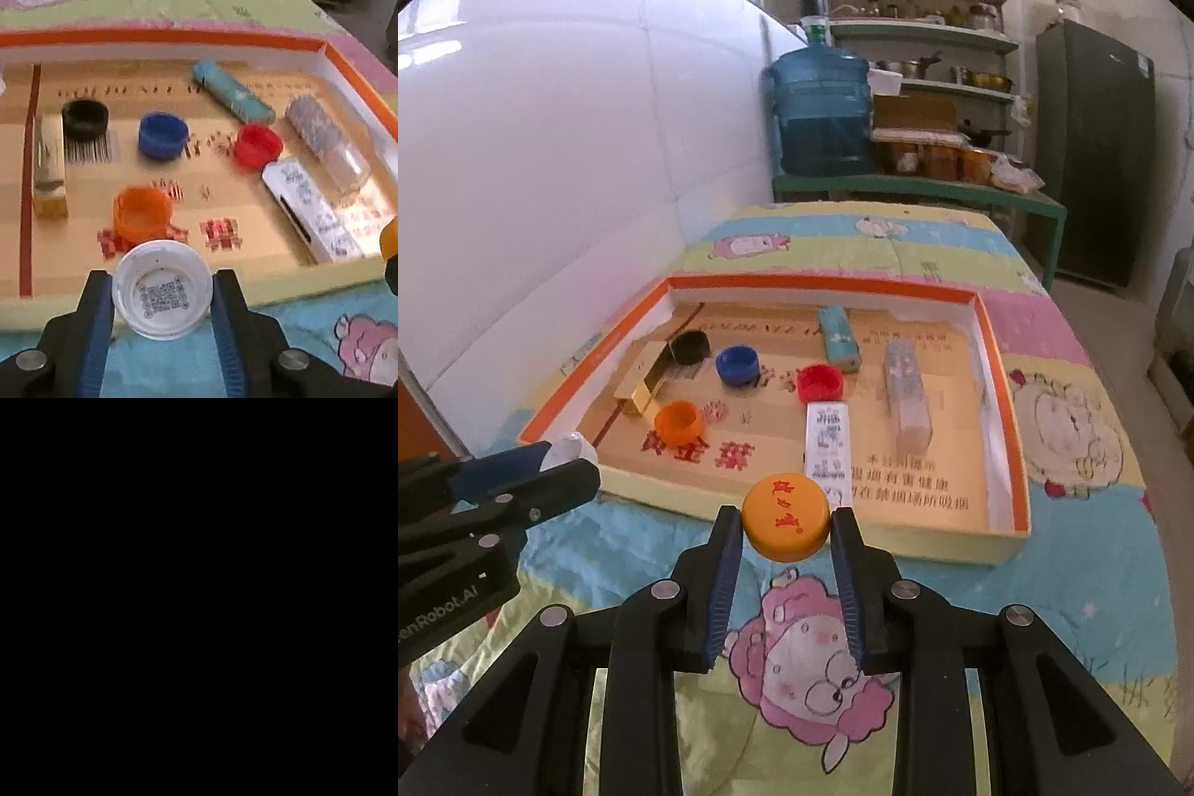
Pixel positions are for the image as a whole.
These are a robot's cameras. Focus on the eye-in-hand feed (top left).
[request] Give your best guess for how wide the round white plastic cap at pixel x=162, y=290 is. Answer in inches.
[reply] about 1.2 in
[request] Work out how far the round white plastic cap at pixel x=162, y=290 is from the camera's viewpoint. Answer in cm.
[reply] about 12.6 cm
